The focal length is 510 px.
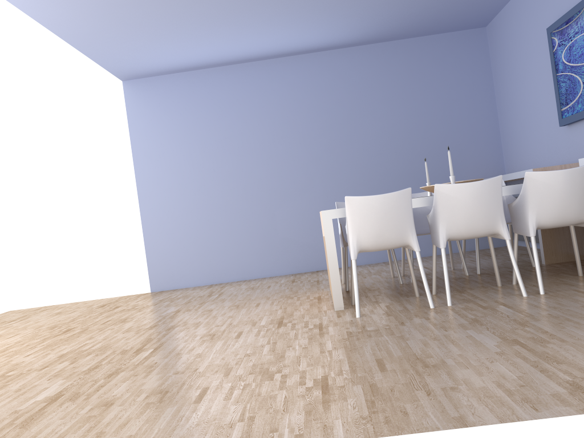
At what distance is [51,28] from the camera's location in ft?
15.1

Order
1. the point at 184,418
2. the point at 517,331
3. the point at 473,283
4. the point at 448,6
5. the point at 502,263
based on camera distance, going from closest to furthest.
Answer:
1. the point at 184,418
2. the point at 517,331
3. the point at 473,283
4. the point at 502,263
5. the point at 448,6

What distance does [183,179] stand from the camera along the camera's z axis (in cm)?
637

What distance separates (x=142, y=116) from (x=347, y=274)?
3551 mm

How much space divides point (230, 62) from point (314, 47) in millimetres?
1046

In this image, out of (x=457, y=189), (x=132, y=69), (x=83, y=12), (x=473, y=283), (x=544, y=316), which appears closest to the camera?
(x=544, y=316)

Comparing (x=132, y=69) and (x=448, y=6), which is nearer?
(x=448, y=6)

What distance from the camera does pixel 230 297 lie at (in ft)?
16.4

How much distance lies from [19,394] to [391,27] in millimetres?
5095

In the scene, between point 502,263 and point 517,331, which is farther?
point 502,263

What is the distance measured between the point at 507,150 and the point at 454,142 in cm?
62

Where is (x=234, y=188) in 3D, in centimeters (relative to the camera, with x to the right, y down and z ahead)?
(-72, -38, 634)

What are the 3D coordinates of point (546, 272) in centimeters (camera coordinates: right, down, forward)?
(202, 42, 401)

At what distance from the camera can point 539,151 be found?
206 inches

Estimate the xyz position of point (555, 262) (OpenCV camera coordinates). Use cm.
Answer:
(229, 37, 439)

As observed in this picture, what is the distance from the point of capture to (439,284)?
409cm

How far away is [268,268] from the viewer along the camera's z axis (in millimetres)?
6334

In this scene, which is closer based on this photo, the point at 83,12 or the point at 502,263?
the point at 83,12

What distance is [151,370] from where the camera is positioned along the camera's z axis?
265 cm

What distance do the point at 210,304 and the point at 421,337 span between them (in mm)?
2537

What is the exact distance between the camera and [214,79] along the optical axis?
20.8 feet

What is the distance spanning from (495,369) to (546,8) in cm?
403

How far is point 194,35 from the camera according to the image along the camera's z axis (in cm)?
520
